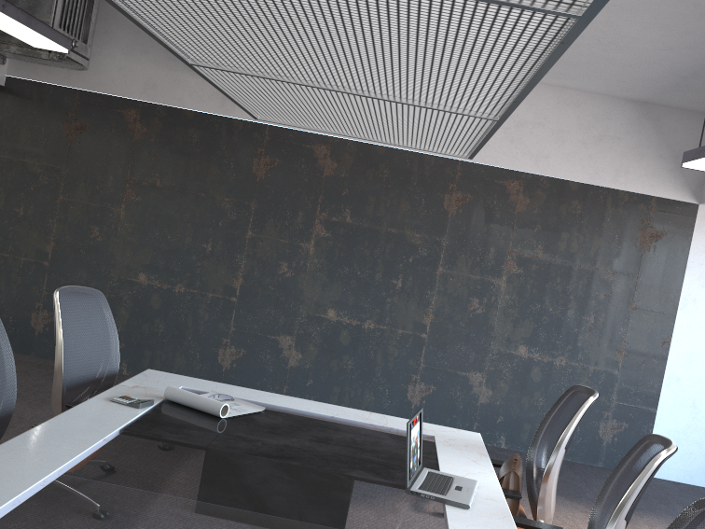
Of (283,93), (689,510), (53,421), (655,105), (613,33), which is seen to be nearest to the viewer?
(689,510)

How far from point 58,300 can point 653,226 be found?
5.36 metres

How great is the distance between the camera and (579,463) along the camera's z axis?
7.57m

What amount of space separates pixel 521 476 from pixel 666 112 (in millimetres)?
4602

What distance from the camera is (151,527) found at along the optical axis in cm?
250

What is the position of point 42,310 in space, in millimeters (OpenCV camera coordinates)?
(-2907, 429, 7851)

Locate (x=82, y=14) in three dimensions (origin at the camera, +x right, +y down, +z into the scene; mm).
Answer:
(-2002, -1855, 6212)

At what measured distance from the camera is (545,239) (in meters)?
7.53

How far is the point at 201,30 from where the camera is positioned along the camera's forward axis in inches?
113

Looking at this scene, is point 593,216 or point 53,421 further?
point 593,216

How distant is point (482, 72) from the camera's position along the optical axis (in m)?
2.66

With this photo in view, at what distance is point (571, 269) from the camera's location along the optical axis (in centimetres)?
753

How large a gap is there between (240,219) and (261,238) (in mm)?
263

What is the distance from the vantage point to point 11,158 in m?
7.82

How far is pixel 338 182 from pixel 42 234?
2821mm

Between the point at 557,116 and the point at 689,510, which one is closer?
the point at 689,510

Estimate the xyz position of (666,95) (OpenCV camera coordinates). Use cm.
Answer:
(268, -144, 699)

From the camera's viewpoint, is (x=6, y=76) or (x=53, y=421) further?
(x=6, y=76)

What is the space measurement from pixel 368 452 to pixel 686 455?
192 inches

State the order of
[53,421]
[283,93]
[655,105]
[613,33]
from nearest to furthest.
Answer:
[53,421] < [283,93] < [613,33] < [655,105]

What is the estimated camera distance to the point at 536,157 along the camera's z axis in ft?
24.7

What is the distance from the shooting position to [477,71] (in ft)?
8.74

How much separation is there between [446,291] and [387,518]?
4.76 m
